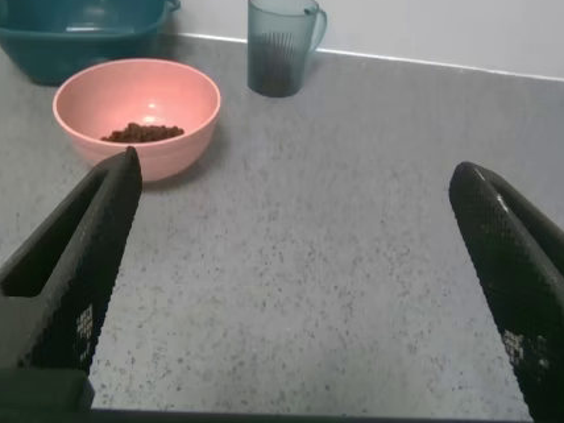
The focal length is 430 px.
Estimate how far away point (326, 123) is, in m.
0.51
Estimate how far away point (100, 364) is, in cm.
27.8
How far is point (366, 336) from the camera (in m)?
0.31
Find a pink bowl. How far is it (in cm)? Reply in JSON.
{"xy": [144, 91], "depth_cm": 45.1}
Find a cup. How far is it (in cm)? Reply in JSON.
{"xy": [286, 16], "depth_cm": 47.2}
